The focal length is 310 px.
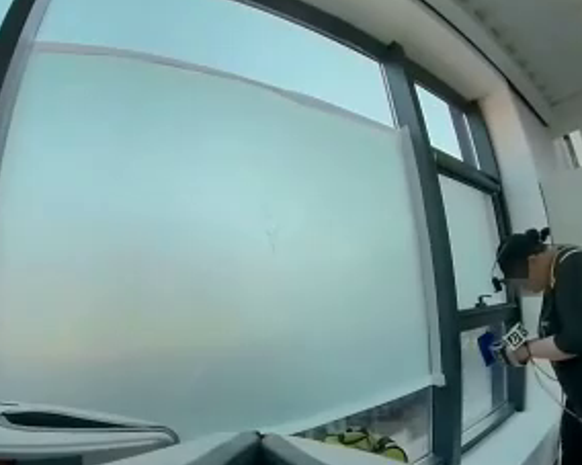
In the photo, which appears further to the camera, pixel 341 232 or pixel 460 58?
pixel 460 58

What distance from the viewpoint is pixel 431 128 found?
187.1cm

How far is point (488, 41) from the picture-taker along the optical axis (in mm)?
1733

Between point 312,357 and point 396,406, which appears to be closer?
point 312,357

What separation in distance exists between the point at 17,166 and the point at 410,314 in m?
1.477

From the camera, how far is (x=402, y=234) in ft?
4.458

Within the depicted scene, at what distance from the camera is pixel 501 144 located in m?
1.983

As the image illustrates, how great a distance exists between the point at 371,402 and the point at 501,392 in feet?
4.252

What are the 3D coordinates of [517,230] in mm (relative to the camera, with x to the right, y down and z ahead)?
(1489, -56, 1833)

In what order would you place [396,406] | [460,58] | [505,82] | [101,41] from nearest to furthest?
[101,41] < [396,406] < [460,58] < [505,82]

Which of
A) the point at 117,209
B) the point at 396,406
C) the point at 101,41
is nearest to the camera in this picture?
the point at 117,209

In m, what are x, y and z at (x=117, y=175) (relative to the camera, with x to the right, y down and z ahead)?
(-0.470, -0.170, 0.783)

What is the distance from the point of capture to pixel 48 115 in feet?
2.342

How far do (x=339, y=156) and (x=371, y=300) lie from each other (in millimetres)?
584

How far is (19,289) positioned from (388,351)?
48.50 inches

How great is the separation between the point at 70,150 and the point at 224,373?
0.754 meters

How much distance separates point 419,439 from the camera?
1.166 metres

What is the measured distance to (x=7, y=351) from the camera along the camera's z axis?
517mm

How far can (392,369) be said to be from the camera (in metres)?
1.132

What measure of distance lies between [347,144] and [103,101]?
924 mm

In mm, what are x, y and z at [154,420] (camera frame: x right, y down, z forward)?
(-346, 474, 651)

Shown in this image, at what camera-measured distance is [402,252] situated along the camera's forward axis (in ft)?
4.348

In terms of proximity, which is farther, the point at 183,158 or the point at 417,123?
the point at 417,123
